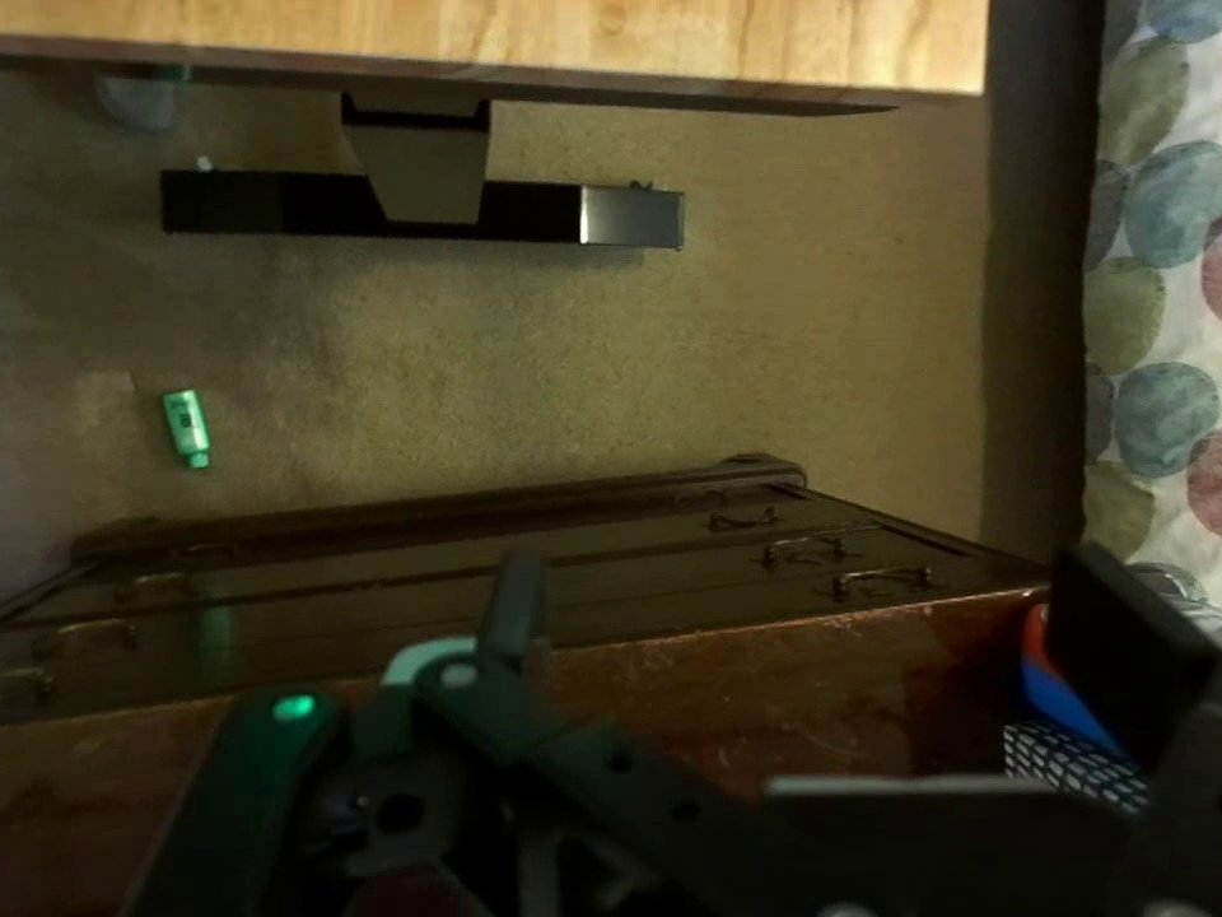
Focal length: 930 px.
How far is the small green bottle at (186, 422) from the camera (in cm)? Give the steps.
Physical size ≈ 9.9 cm
Endpoints: (178, 391), (198, 467)
Apparent size = √((198 - 178)² + (467 - 391)²) = 79 px
Distance = focal length · physical size / apparent size = 930 · 9.9 / 79 = 116.5 cm
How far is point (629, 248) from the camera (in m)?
1.255
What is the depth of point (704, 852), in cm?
7.9
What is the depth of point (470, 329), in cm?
123.5
